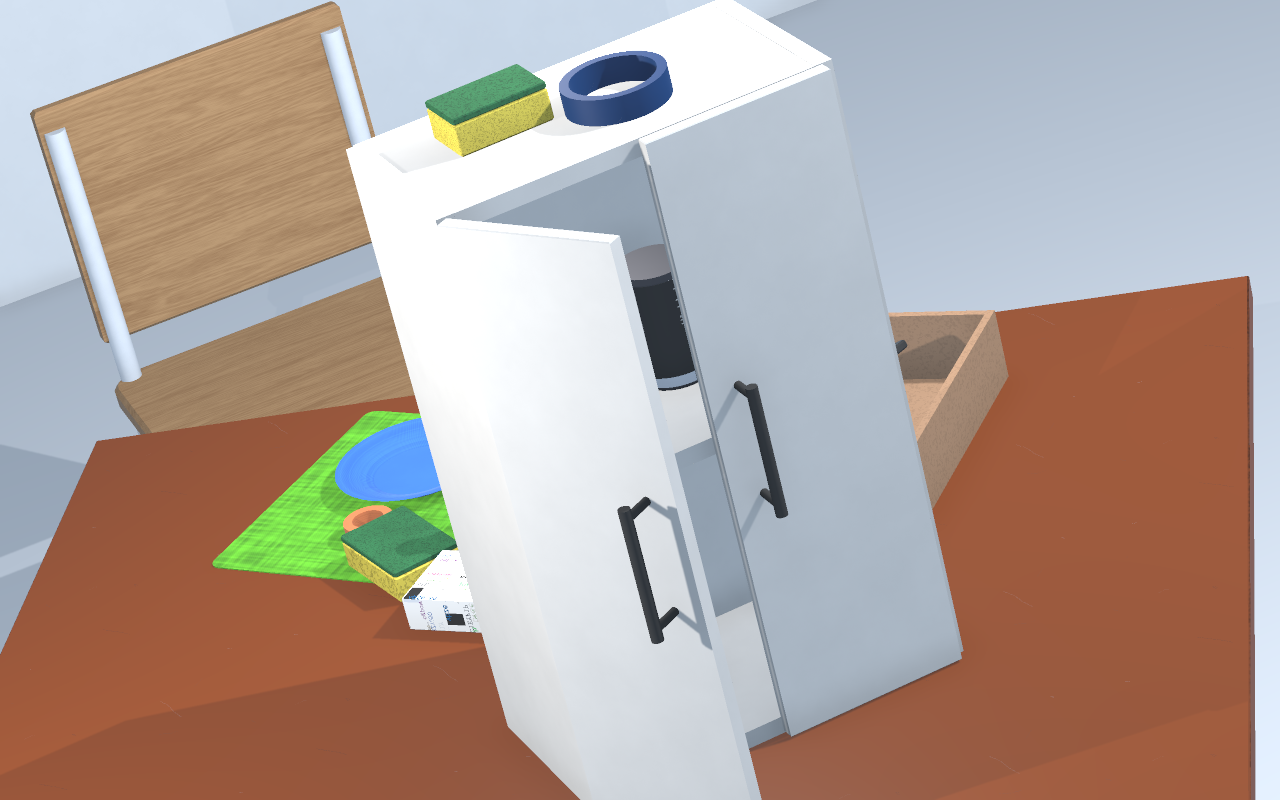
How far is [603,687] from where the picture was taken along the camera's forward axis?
3.756 meters

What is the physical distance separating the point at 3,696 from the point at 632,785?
30.65 inches

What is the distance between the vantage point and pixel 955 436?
13.968 ft

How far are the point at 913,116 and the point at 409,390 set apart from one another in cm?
172.2

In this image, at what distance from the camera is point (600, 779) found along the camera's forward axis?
3.819m

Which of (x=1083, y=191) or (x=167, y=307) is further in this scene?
(x=1083, y=191)

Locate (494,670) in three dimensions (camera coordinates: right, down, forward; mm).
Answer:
(-131, 243, 3991)

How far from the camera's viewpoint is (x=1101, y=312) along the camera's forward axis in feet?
14.679

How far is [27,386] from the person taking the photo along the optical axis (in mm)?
6928

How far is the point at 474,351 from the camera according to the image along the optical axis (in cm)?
363.4

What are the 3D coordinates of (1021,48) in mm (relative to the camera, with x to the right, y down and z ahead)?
(619, -571, 7212)

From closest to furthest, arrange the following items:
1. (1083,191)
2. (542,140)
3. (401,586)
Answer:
(542,140) → (401,586) → (1083,191)

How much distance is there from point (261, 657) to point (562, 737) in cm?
47.9

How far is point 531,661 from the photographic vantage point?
151.94 inches

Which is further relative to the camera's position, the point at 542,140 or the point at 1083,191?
the point at 1083,191

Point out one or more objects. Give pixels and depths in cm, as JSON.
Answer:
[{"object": "sponge", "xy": [395, 549], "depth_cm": 429.2}]

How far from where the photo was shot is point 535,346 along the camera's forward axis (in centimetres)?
359.0

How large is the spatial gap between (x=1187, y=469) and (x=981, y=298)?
2317 millimetres
